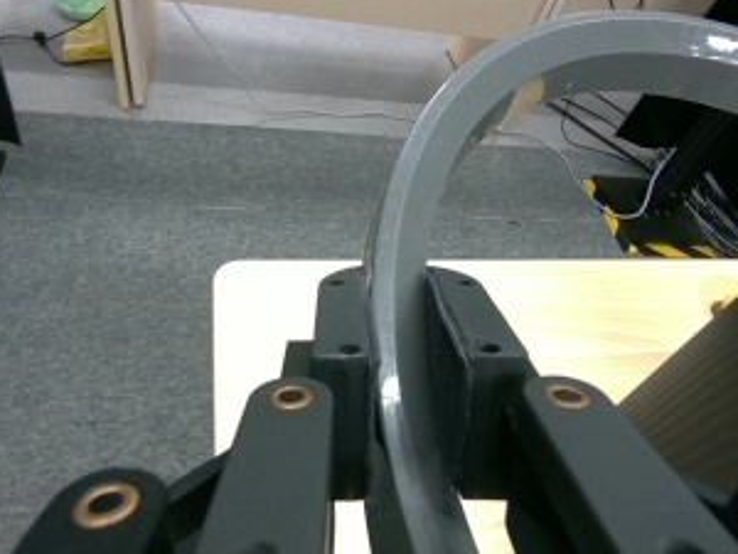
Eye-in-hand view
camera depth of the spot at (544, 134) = 1.97 metres
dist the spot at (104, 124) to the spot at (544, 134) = 1.48 metres
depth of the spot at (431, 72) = 2.09 metres
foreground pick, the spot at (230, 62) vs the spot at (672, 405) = the spot at (672, 405)
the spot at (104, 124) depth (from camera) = 1.50 metres
